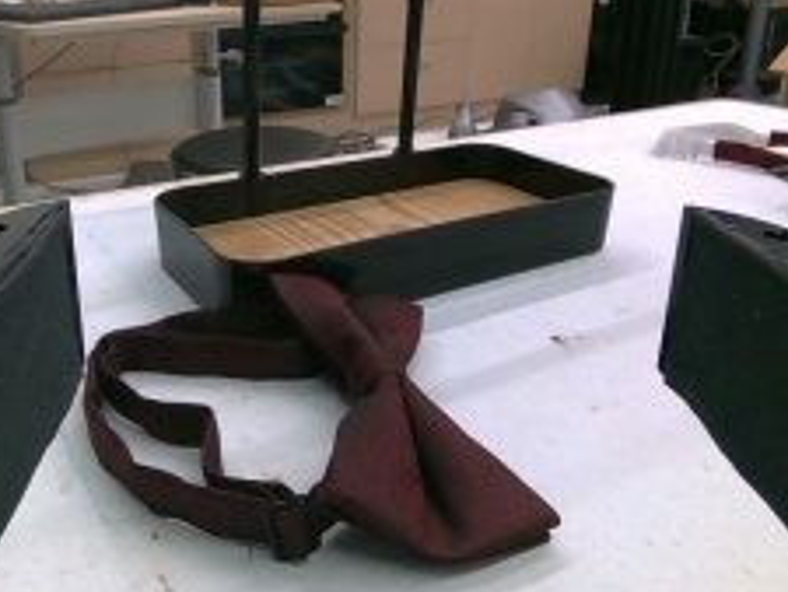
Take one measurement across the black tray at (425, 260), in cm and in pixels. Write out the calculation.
Real span ≈ 20.3 cm
Edges: (161, 260), (612, 196)
Span in pixels = √((612 - 161)² + (260 - 196)²) = 456 px
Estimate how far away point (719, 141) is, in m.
0.492
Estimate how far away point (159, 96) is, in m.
2.064
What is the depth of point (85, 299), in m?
0.310
